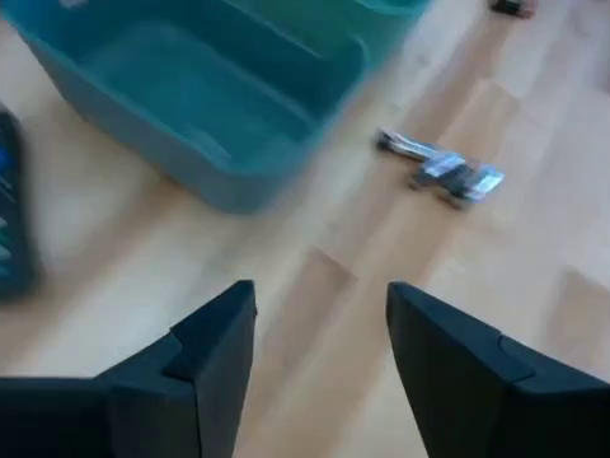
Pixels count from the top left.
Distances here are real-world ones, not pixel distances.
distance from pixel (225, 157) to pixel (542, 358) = 265 millimetres.
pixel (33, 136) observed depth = 279 millimetres.
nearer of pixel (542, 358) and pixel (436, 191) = Pixel (542, 358).
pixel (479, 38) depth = 440 millimetres.
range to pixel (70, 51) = 289 millimetres.
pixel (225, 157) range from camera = 303 millimetres.
